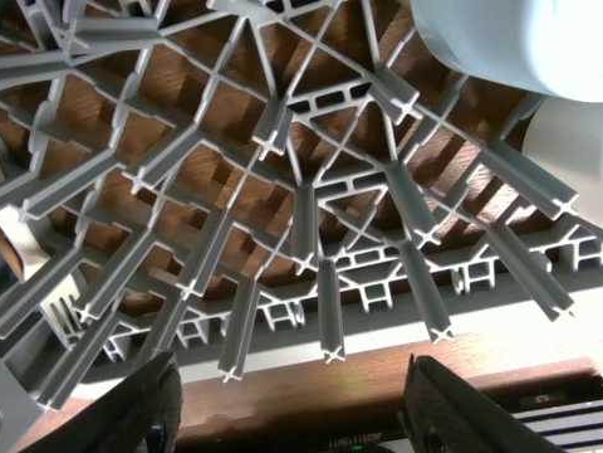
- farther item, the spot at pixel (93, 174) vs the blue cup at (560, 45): The spot at pixel (93, 174).
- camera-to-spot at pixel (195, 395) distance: 34.3 centimetres.
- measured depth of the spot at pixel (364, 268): 26.8 centimetres.
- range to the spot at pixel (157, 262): 28.4 centimetres.
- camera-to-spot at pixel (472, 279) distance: 26.2 centimetres.
